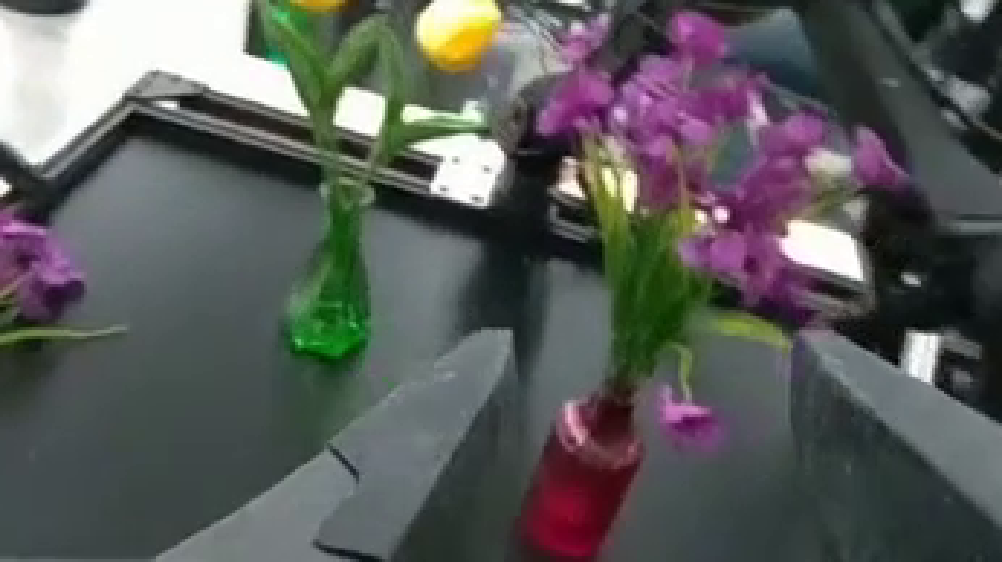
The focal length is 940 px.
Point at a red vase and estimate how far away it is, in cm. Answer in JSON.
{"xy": [589, 464], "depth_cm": 56.5}
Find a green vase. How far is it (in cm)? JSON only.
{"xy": [331, 308], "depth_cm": 68.7}
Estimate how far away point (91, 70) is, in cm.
240.5
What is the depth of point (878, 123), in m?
0.476
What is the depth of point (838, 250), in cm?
97.3
